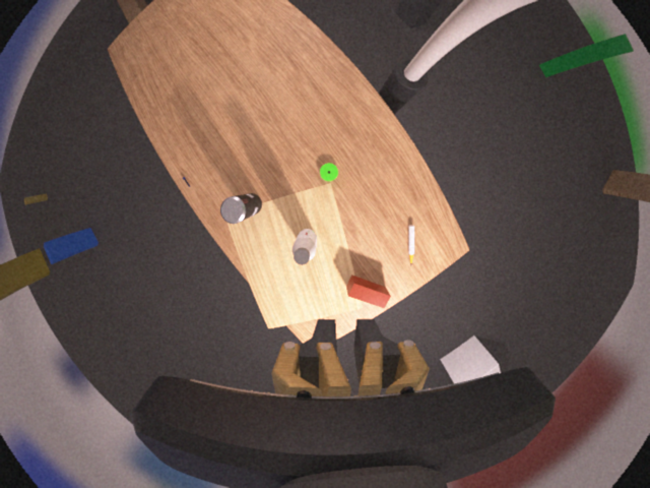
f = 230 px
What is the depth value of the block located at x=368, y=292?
545 mm
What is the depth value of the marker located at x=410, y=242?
557 mm
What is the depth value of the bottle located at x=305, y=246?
440 mm
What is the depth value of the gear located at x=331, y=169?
514 mm
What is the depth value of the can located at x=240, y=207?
414 mm
